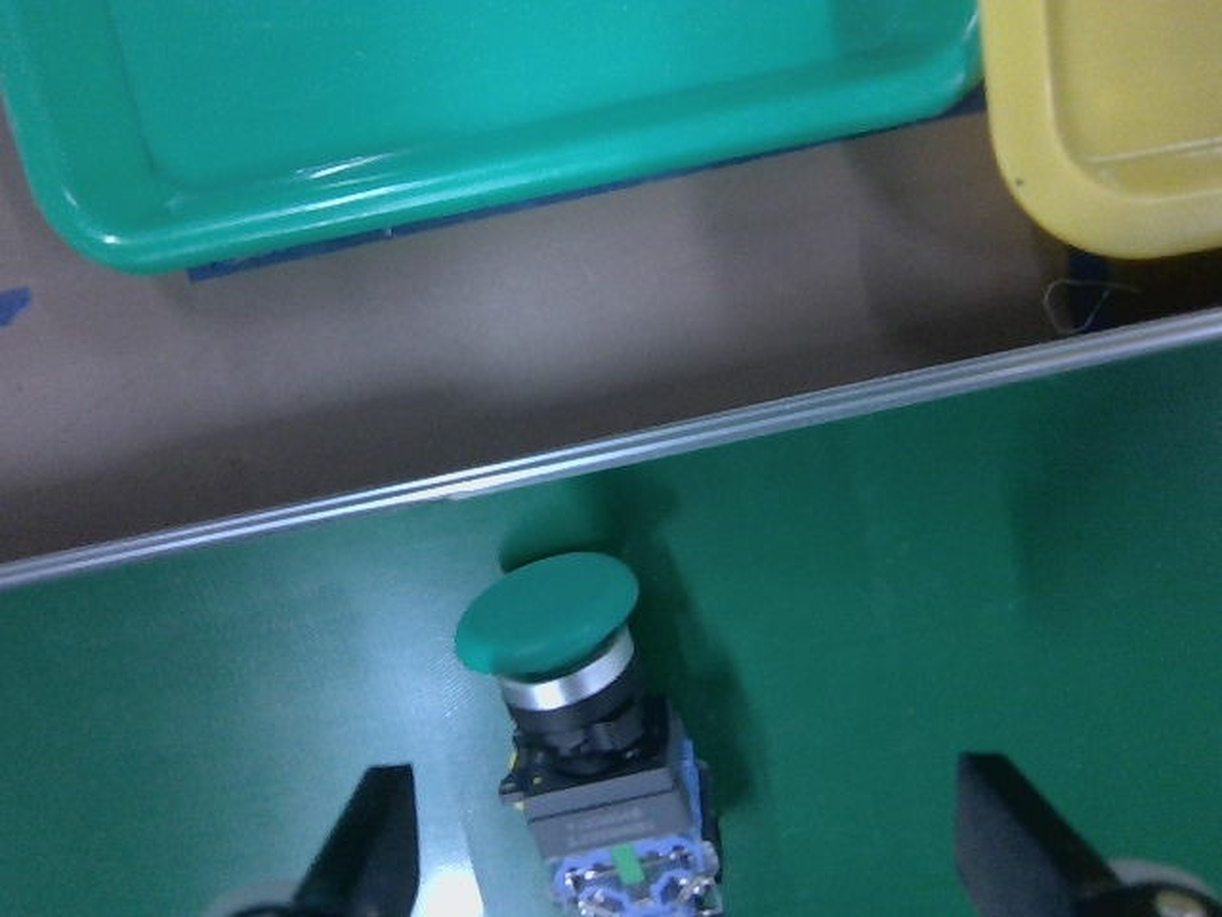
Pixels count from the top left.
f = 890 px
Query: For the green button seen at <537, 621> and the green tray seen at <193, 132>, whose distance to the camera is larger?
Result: The green tray, by depth.
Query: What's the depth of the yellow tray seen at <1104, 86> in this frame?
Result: Roughly 22.5cm from the viewpoint.
